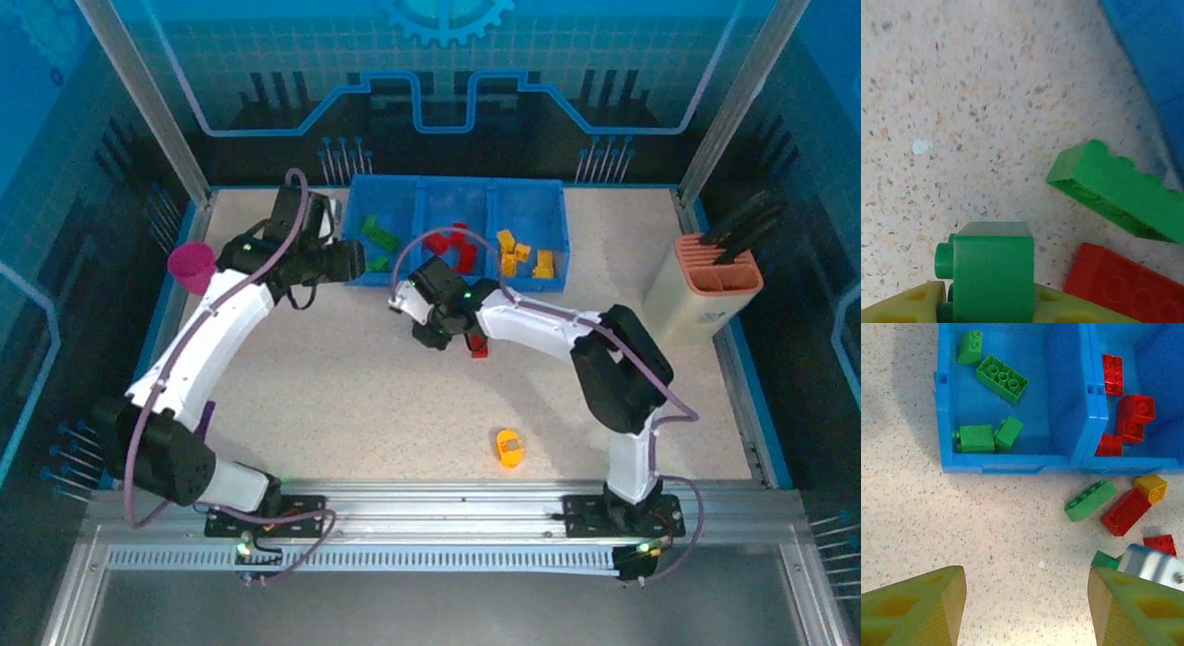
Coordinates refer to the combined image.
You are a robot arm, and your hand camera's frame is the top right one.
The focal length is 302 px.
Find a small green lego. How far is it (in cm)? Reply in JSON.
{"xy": [991, 280], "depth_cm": 7.0}
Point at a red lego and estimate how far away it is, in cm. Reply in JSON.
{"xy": [1133, 295], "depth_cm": 14.3}
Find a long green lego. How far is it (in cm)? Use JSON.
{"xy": [1122, 192], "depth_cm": 13.5}
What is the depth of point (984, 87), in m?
0.158
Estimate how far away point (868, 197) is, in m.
0.146
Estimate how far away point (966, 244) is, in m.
0.069
